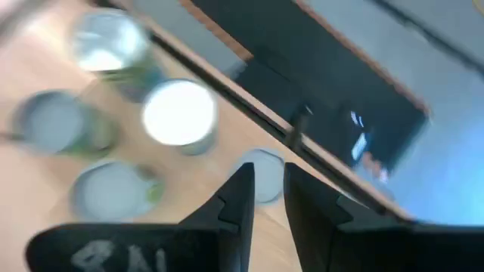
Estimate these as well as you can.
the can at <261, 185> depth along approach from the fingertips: 137 mm.
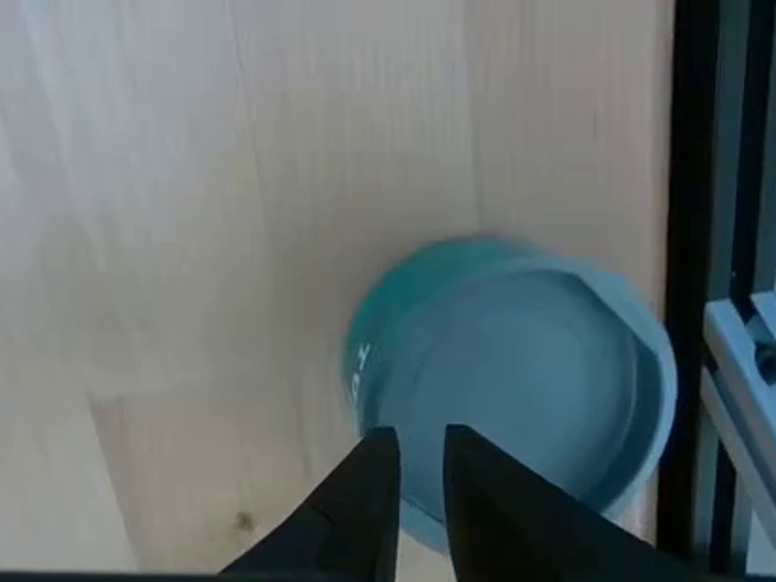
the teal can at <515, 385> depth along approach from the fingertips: 27 mm.
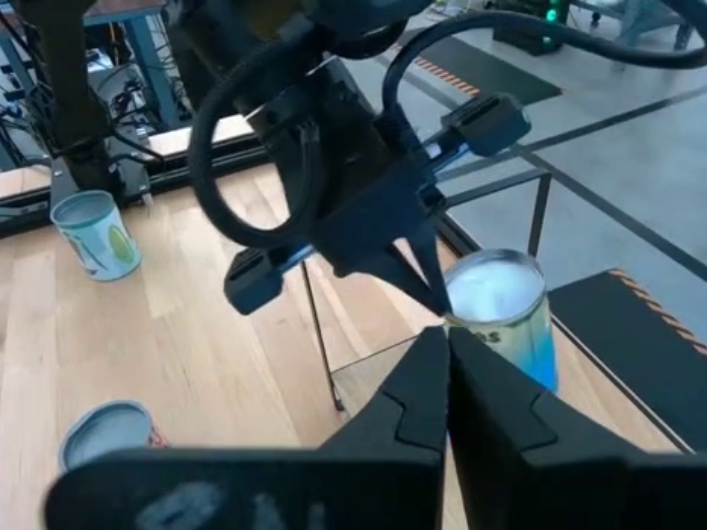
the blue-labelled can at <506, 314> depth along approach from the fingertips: 172 mm.
